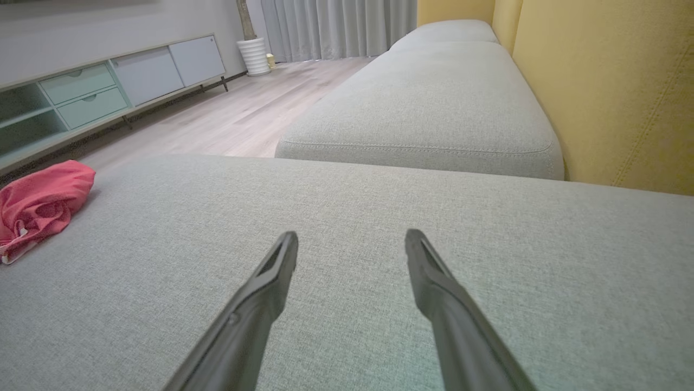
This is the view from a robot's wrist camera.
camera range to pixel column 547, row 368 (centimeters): 13.6
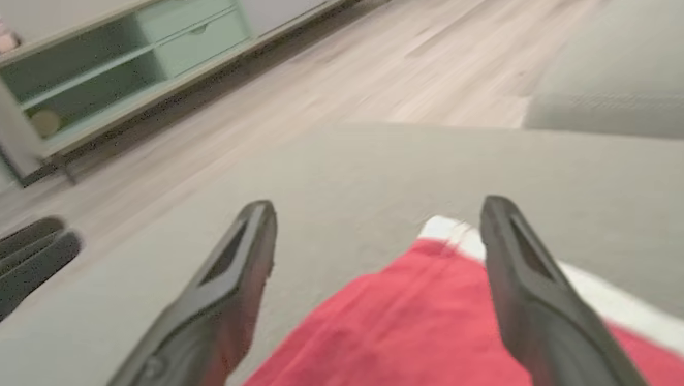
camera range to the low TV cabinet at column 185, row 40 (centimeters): 217.1
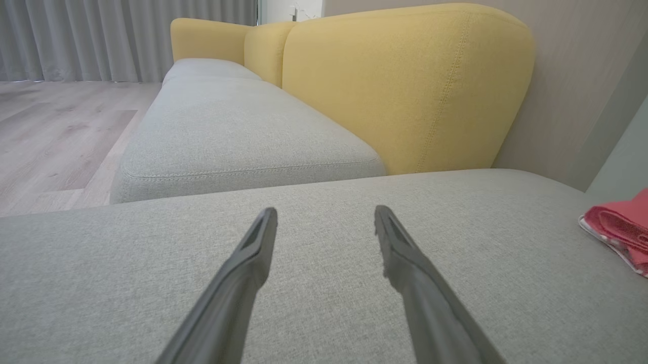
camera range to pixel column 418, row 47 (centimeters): 54.2
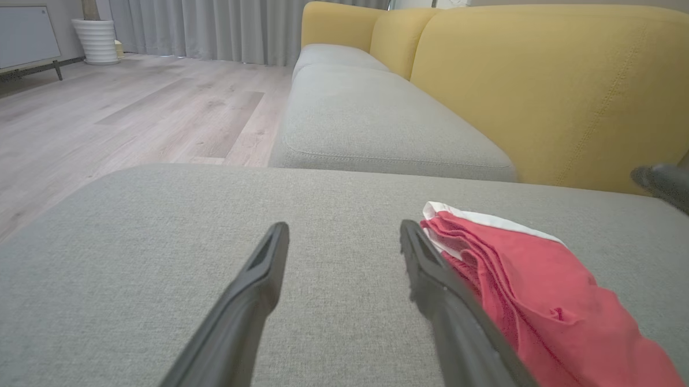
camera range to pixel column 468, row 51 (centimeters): 98.5
